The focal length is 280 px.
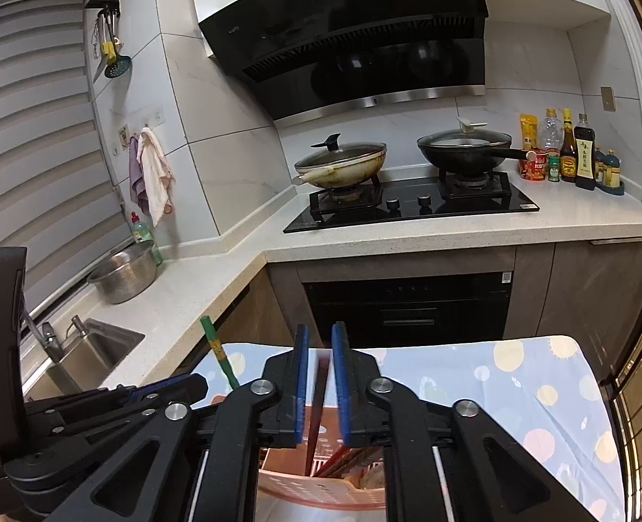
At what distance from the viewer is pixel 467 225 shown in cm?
59.1

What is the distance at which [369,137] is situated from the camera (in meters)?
1.061

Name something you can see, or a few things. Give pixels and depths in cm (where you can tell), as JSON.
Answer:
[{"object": "blurred dark red chopstick", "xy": [318, 402]}, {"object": "basket", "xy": [318, 492], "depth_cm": 17.7}]

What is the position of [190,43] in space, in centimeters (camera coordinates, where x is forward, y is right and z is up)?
(62.2, -42.3, 70.8)

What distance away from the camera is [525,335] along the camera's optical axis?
2.119 feet

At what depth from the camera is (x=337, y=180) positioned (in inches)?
32.24

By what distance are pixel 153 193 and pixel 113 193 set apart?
0.333 metres

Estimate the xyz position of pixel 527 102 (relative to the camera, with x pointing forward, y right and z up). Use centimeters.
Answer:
(75.2, 83.2, 64.1)

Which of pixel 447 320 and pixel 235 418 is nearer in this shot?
pixel 235 418

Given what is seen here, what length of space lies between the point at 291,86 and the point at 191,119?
431 mm

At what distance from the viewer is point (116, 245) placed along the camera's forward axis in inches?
33.78

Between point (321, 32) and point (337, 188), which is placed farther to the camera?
point (337, 188)

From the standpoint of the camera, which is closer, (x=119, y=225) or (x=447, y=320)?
(x=447, y=320)

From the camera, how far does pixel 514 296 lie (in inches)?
23.86

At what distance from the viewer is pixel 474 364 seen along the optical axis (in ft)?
1.080

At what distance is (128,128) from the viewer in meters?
0.702

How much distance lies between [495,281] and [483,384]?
398 mm

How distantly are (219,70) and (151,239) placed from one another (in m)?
0.643
